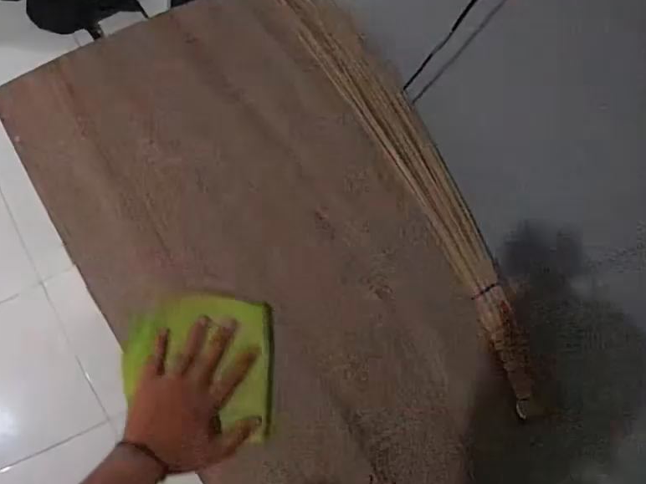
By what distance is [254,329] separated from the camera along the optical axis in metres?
0.571

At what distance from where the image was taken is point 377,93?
2.364 ft

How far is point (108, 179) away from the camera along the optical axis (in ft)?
1.845

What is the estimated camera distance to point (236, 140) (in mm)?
626

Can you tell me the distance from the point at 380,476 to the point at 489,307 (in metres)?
0.255

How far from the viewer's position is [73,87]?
58.6cm

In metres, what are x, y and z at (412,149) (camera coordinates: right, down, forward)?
(0.129, -0.126, 0.708)

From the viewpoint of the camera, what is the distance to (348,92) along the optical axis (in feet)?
2.300

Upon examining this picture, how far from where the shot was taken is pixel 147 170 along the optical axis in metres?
0.579

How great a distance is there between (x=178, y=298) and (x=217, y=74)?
0.302m

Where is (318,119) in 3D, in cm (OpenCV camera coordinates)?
(-0.2, -16.1, 67.2)

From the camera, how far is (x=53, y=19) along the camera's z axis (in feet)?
4.626

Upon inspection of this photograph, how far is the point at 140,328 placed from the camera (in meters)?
0.528

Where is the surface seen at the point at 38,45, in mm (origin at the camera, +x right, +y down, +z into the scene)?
(-869, -643, 1365)
